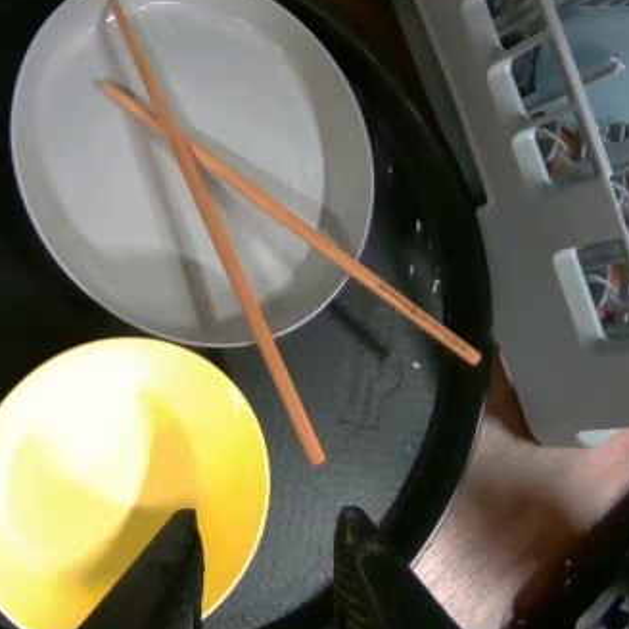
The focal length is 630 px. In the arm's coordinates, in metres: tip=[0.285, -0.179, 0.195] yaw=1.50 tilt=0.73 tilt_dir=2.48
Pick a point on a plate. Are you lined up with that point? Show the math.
Plate: pixel (121, 442)
Where the gripper would land if it went straight down: (65, 449)
Gap right in the image ≈ 0.026 m
Gap up in the image ≈ 0.003 m
Image right, in the arm's axes = (cos(yaw), sin(yaw)) = (cos(1.50), sin(1.50)) = (0.071, 0.997)
Image up, in the arm's axes = (-sin(yaw), cos(yaw)) = (-0.997, 0.071)
Move = gap right × image right + gap up × image up = 0.026 × (0.071, 0.997) + 0.003 × (-0.997, 0.071) = (-0.001, 0.026) m
Goal = tip + move = (0.285, -0.179) + (-0.001, 0.026) = (0.284, -0.153) m
Distance to move = √((-0.001)² + 0.026²) = 0.026 m
Lined up (within 0.02 m)? 0.026 ≥ 0.02, so no
